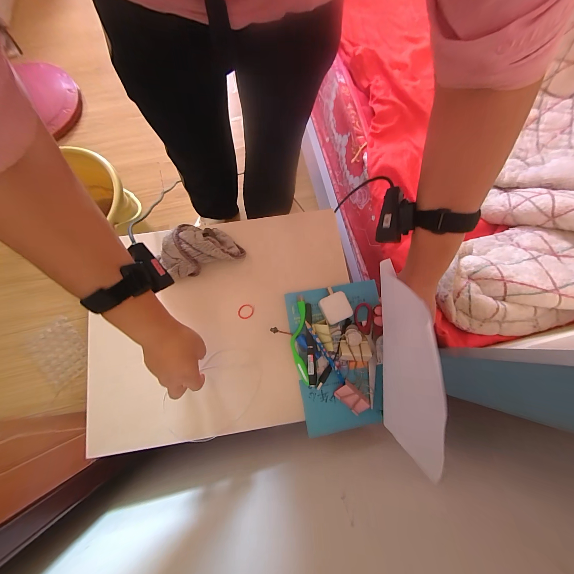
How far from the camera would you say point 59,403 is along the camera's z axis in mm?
771

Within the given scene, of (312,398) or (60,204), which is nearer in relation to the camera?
(60,204)

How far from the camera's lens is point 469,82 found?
212mm

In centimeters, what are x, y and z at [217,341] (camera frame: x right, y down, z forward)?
(-12.8, 10.1, 45.7)

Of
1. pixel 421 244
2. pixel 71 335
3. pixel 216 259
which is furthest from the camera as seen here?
pixel 71 335

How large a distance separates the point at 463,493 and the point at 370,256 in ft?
1.539

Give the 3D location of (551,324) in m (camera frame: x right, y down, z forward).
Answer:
(0.460, 0.065, 0.431)

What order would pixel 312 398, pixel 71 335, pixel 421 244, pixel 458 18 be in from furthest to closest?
pixel 71 335 > pixel 312 398 > pixel 421 244 > pixel 458 18

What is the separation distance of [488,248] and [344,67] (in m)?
0.537

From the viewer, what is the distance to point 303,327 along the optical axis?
43.0cm

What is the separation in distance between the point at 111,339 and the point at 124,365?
0.172 feet

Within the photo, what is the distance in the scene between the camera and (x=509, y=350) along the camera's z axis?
13.98 inches

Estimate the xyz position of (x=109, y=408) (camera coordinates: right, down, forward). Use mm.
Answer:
(-298, 204, 416)

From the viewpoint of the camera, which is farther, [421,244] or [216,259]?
[216,259]

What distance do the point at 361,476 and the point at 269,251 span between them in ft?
1.560

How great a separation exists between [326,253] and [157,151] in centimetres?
133.2

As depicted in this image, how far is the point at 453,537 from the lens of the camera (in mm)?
367

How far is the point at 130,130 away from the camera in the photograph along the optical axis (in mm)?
1250

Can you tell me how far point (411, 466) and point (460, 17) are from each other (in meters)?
0.594

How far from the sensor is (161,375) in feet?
1.167

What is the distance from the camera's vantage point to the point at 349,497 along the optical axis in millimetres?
468

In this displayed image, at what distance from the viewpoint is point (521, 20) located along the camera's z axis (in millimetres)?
170

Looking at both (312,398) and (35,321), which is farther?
(35,321)
